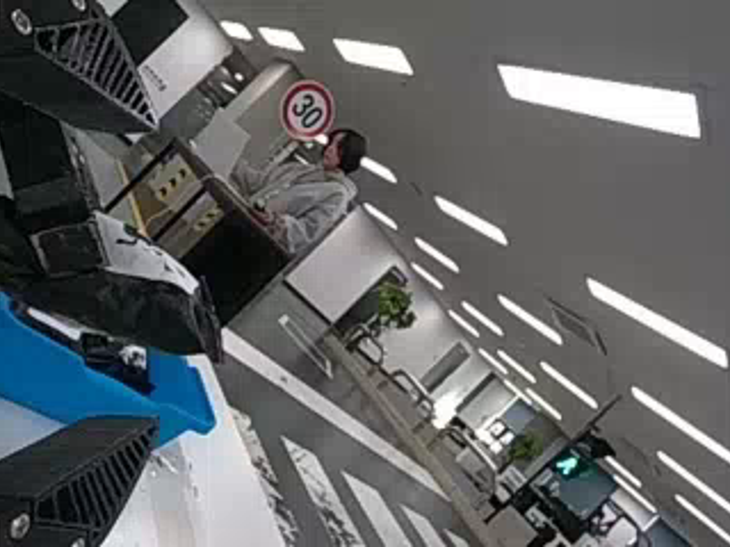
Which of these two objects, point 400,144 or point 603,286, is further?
point 400,144

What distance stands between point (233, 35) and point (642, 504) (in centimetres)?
978.8

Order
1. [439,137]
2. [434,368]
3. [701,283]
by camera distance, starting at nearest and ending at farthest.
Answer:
[701,283]
[439,137]
[434,368]

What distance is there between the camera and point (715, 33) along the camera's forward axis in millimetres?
2051

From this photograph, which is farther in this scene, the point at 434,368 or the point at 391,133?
the point at 434,368

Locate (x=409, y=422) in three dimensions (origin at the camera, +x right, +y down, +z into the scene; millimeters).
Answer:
(655, 2243, 7476)

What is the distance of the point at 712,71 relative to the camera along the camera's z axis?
217.5 cm

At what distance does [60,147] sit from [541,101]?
3320 mm

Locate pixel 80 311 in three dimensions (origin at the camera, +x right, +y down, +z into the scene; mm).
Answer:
(-158, 21, 267)

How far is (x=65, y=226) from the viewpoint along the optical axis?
25.7 cm

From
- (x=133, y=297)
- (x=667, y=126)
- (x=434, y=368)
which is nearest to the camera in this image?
(x=133, y=297)

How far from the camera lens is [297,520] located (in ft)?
8.325

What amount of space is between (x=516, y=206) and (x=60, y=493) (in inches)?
193.89

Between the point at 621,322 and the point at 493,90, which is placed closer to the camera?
the point at 493,90

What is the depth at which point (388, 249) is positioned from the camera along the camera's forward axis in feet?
26.318

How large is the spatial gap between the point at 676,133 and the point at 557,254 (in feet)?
7.935

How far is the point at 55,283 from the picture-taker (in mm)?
260

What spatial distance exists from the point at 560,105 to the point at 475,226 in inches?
114.19

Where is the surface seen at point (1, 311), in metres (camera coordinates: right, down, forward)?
(-0.282, 0.029, 0.368)

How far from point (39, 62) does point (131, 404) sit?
1.206ft

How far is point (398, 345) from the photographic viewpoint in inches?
311.73

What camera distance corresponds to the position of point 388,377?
7720mm

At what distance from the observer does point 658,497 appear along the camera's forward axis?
26.783 feet
